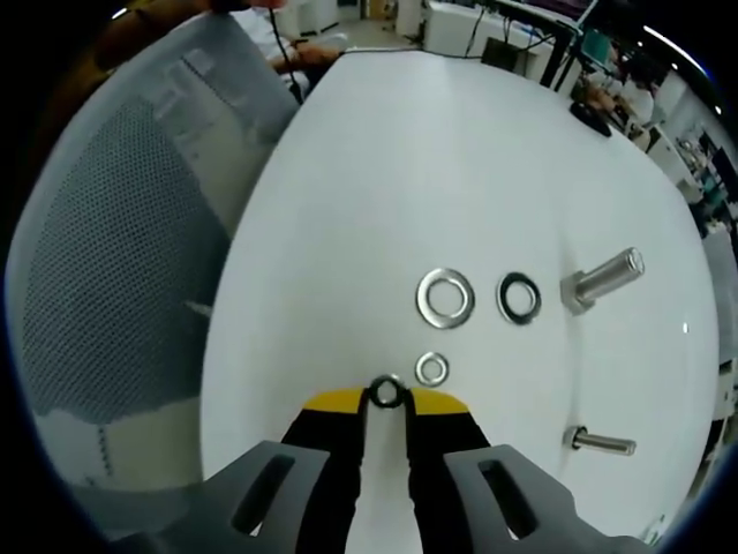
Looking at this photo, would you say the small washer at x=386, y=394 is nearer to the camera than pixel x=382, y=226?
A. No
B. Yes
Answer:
B.
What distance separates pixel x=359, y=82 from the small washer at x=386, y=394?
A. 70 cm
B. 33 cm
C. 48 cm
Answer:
B.
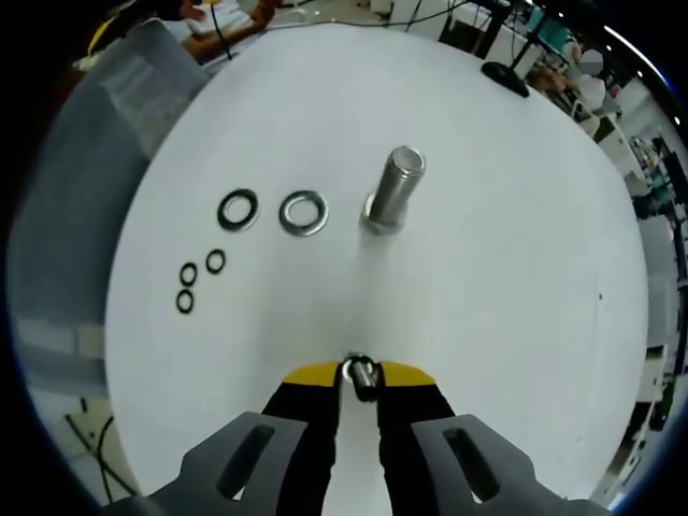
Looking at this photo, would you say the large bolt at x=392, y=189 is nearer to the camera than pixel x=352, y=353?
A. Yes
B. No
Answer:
A.
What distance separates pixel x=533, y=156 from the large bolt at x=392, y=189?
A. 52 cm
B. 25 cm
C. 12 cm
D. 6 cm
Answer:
B.
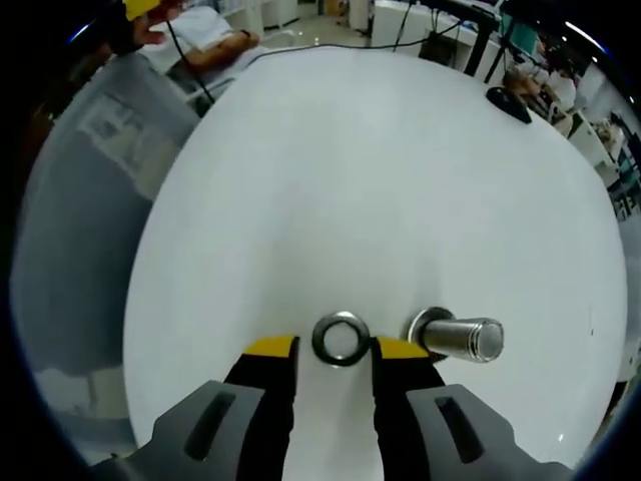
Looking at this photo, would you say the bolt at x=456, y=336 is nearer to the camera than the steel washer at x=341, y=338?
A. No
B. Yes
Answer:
B.
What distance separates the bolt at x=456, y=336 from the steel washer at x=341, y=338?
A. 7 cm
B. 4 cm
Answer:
A.
